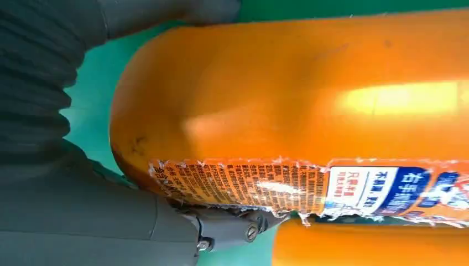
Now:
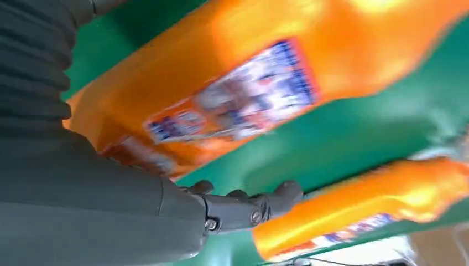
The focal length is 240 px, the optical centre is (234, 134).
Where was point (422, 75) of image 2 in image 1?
out of view
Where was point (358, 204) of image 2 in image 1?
out of view
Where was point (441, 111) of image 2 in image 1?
out of view
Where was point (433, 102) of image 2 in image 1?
out of view
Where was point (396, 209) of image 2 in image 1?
out of view
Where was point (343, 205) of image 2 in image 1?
out of view
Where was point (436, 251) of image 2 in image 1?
out of view
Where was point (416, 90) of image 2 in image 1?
out of view
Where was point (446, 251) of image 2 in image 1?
out of view
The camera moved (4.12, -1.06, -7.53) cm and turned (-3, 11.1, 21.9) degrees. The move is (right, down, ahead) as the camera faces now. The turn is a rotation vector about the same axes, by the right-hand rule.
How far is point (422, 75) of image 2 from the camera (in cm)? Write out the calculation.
Same point in image 1: out of view, so can't triangulate
Estimated depth ≈ 21.6 cm
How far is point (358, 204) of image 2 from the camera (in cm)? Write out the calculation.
Same point in image 1: out of view, so can't triangulate
Estimated depth ≈ 29.4 cm
